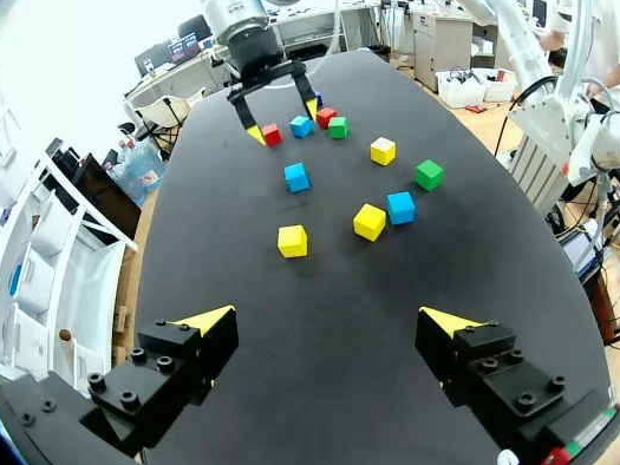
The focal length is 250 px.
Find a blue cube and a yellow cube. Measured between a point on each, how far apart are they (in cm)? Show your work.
Blue cube: pixel (402, 209), depth ≈ 30.5 cm
Yellow cube: pixel (370, 220), depth ≈ 30.5 cm
Offset in the image plane ≈ 4.4 cm
Depth offset = 30.5 − 30.5 = 0.0 cm
Straight-line distance = √(offset in the image plane² + depth offset²) = √(4.4² + 0.0²) = 4.4 cm
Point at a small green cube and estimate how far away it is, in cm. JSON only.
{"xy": [339, 125], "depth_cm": 43.5}
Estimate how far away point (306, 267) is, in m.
0.32
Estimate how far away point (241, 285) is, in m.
0.32
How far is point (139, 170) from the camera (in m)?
1.65
